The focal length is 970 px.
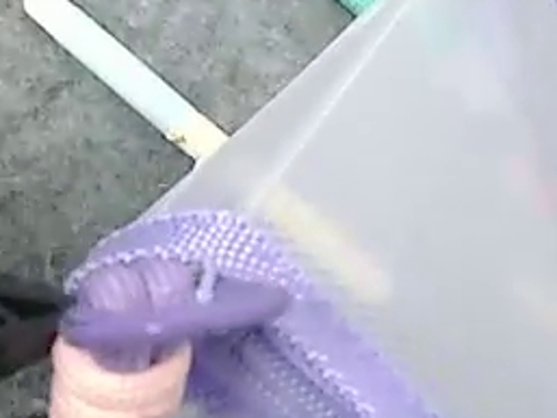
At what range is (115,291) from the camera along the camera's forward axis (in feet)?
0.356

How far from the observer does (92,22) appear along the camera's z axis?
0.301 meters

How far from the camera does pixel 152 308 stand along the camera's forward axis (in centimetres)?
10.8

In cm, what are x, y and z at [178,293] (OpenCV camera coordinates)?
(-1.1, 1.0, 11.1)

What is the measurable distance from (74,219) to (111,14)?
0.070m

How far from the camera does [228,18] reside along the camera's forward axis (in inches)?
12.64

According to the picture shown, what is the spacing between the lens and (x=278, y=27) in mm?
324

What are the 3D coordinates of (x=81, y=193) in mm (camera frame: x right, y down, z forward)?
(-59, -5, 289)

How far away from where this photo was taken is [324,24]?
329 mm

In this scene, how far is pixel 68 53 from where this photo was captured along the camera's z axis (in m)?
0.304

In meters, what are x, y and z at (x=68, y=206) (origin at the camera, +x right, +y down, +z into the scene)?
(-0.062, -0.001, 0.287)

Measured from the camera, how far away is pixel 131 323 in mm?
106

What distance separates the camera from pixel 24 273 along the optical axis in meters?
0.276
